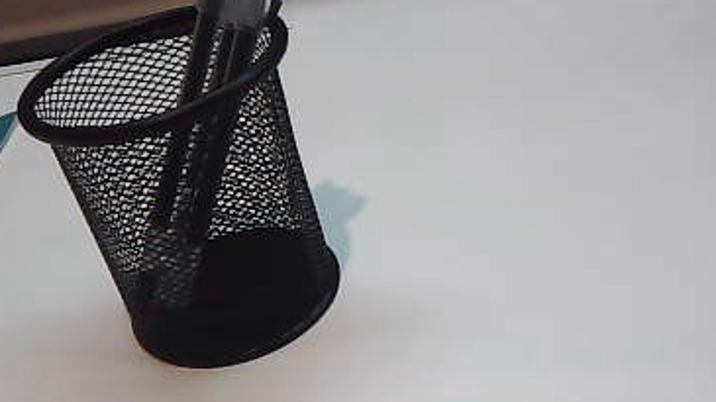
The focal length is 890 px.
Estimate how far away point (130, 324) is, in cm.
35.1
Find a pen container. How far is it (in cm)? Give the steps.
Pixel: (222, 277)
Endpoints: (136, 22), (248, 359)
Size in pixels = sqrt((248 - 136)**2 + (359 - 22)**2) = 355 px
Physical size ~ 12.9 cm
Distance = focal length * physical size / size in pixels = 890 * 12.9 / 355 = 32.3 cm
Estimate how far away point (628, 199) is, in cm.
33.7
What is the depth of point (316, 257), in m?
0.326
